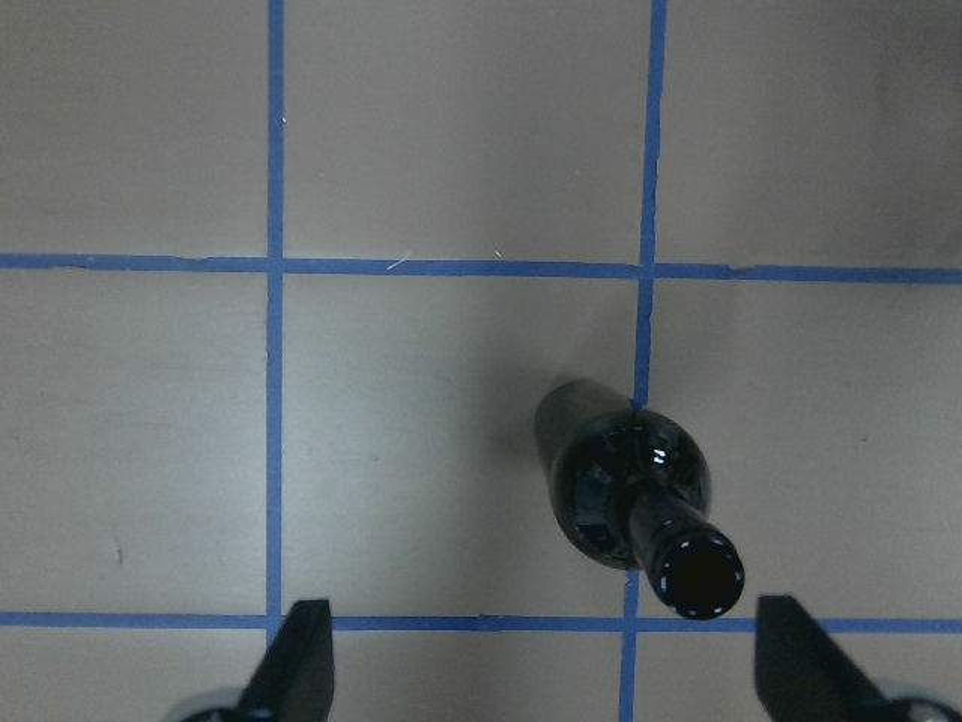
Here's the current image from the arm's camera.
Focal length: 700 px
Right now, the bottle seen at (629, 485) is 13.0 cm from the gripper tips.
